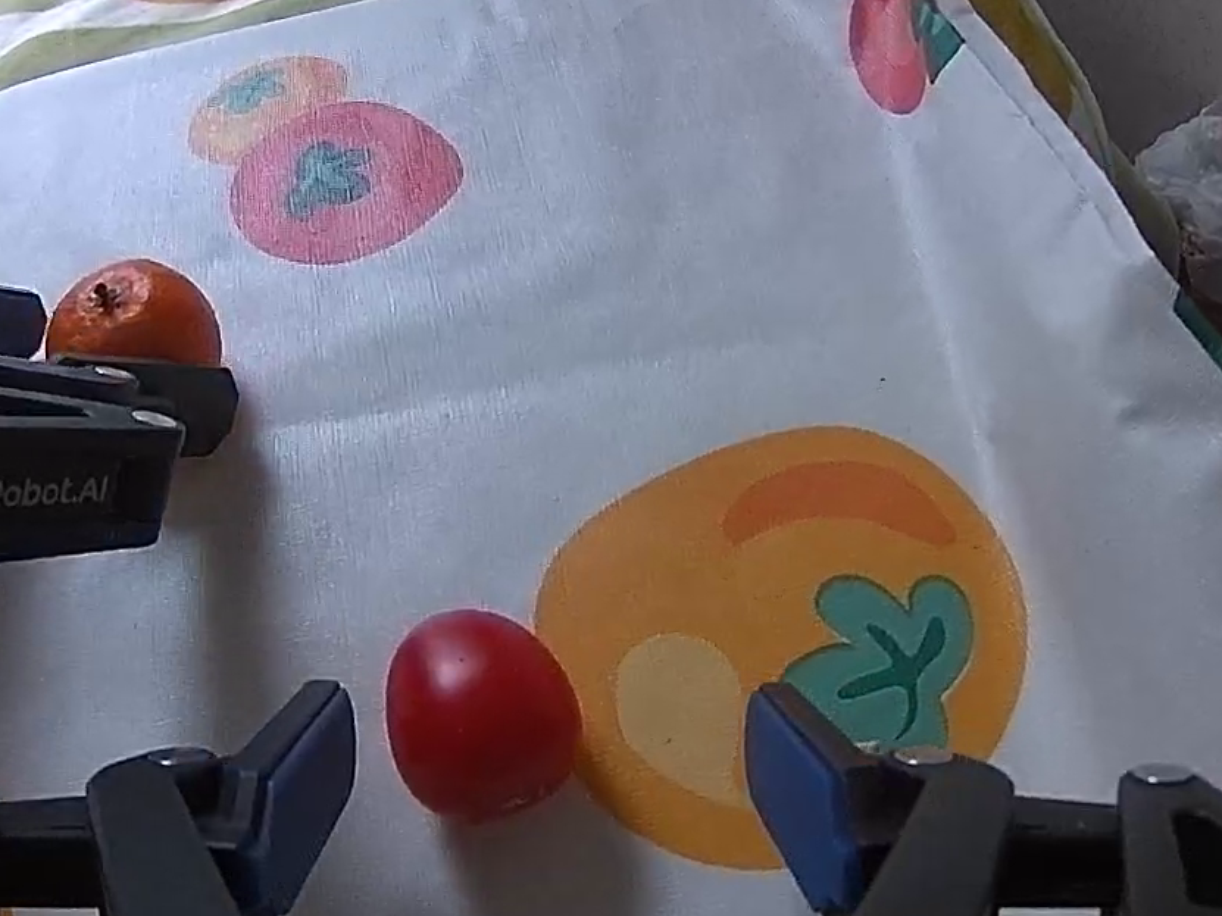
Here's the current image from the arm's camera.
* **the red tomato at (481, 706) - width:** 28 millimetres.
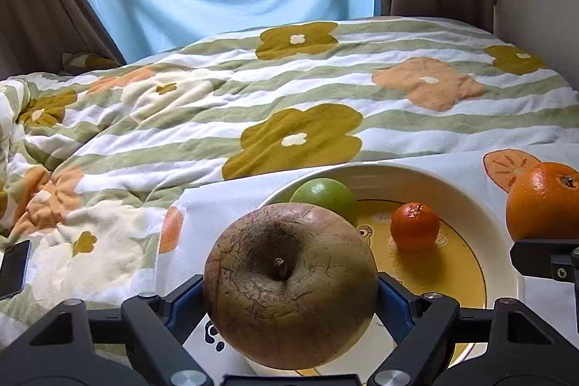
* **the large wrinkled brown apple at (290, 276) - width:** 63 millimetres.
